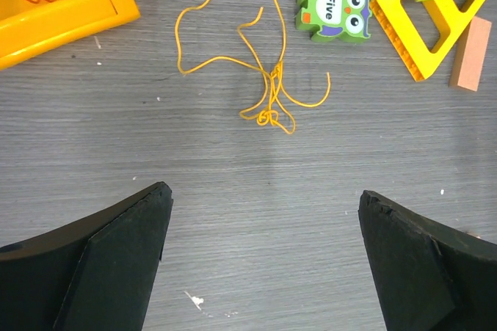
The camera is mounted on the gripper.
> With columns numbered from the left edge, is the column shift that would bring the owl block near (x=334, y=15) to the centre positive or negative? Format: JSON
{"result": "negative"}
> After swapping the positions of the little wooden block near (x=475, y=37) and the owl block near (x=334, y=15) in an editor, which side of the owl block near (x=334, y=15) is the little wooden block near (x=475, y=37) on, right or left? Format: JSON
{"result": "left"}
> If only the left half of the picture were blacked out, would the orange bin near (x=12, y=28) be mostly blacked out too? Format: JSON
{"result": "yes"}
